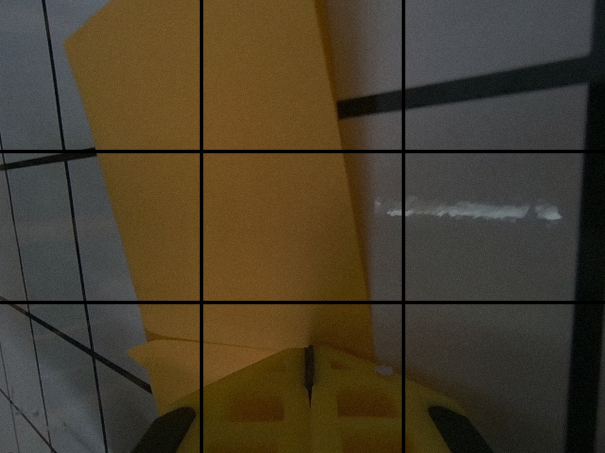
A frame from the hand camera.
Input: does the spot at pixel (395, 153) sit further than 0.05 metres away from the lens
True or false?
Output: true
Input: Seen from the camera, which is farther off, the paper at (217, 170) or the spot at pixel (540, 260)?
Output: the paper at (217, 170)
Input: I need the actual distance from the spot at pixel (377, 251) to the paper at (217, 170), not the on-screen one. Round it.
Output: 0.05 metres
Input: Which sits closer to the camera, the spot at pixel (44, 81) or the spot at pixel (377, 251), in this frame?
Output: the spot at pixel (377, 251)
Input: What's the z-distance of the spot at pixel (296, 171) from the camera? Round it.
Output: 0.08 metres
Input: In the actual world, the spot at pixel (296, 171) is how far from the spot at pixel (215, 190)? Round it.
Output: 0.03 metres
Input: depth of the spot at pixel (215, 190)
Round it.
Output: 0.10 metres
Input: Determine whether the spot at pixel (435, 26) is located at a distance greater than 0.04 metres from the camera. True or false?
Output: true
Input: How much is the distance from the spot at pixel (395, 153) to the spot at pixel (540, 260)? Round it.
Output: 0.03 metres
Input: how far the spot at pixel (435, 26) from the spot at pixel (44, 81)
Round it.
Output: 0.19 metres
